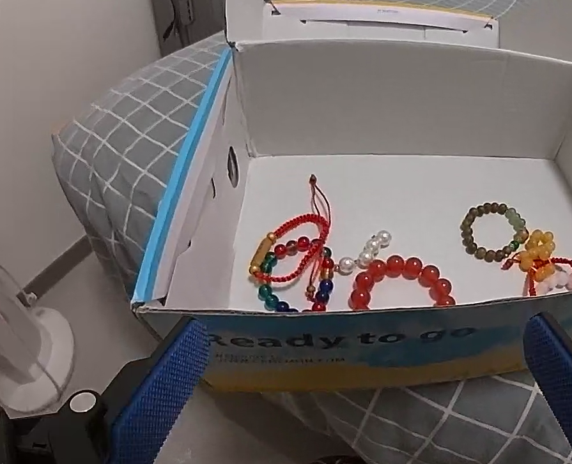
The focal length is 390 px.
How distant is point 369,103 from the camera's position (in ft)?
1.062

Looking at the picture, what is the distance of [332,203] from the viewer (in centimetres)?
33.1

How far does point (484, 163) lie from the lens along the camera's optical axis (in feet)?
1.149

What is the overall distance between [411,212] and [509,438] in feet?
0.646

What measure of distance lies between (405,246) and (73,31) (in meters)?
0.871

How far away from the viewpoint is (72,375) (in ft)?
2.662

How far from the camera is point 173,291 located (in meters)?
0.185

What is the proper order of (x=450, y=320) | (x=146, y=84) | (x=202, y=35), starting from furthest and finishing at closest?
(x=202, y=35)
(x=146, y=84)
(x=450, y=320)

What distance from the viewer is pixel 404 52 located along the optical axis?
0.284 m

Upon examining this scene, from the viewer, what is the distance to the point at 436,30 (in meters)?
0.472

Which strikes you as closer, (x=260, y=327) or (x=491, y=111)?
(x=260, y=327)

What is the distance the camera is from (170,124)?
16.91 inches

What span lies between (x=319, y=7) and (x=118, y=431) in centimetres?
54.3

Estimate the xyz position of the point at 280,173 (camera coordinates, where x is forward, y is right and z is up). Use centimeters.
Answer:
(36.0, -0.6, 5.4)

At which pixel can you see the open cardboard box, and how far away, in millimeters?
[496,350], 179 millimeters

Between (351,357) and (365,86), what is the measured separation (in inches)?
9.02

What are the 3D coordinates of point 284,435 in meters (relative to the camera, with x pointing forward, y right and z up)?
(0.730, -0.020, -0.414)

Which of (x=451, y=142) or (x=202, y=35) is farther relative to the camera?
(x=202, y=35)
